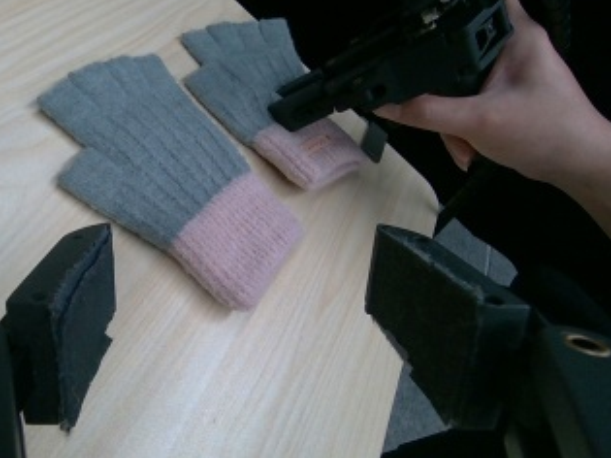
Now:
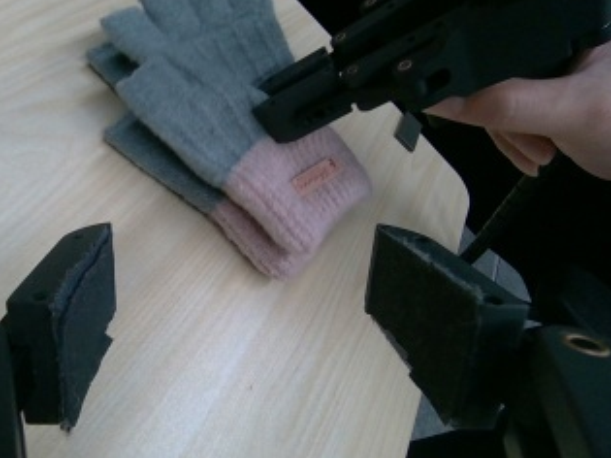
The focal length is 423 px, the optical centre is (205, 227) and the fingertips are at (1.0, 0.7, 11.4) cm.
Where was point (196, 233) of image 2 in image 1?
[156, 269]
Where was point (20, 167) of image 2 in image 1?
out of view
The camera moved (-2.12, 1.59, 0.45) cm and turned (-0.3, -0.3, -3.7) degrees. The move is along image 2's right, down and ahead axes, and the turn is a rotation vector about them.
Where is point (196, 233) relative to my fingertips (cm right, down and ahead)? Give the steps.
Match in image 1: (156, 269)
Lens distortion: small
With the camera's turn undone = (156, 269) rotated by (0.3, 0.3, 3.7) degrees = (156, 264)
Parallax in x = 156 - 196 = -40 px
Pixels from centre = 156 - 205 = -49 px
Depth = (focal length * move right - pixels from centre * move ahead) / parallax = (423 * (-2.12) - (-49) * 0.45) / (-40) = (-896.76 - (-22.05)) / (-40) = -874.71 / (-40) = 21.9 cm
Right of the camera = (x - centre x) * depth / focal length = (196 - 205) * 21.9 / 423 = -0.5 cm
Down from the camera = (y - centre y) * depth / focal length = (233 - 227) * 21.9 / 423 = 0.3 cm
Offset = (right, down, depth) - fingertips = (-0.5, 0.3, 21.9) - (1.0, 0.7, 11.4) = (-1.5, -0.4, 10.5) cm
Would the fingertips close on that exact spot? no
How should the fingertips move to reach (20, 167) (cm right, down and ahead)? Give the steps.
Match in image 1: out of view, so can't triangulate
Depth ≈ 18.0 cm
Right of the camera = (x - centre x) * depth / focal length = (20 - 205) * 18.0 / 423 = -7.9 cm
Down from the camera = (y - centre y) * depth / focal length = (167 - 227) * 18.0 / 423 = -2.6 cm
Offset = (right, down, depth) - fingertips = (-7.9, -2.6, 18.0) - (1.0, 0.7, 11.4) = (-8.9, -3.3, 6.6) cm
Would the fingertips close on that exact spot? no
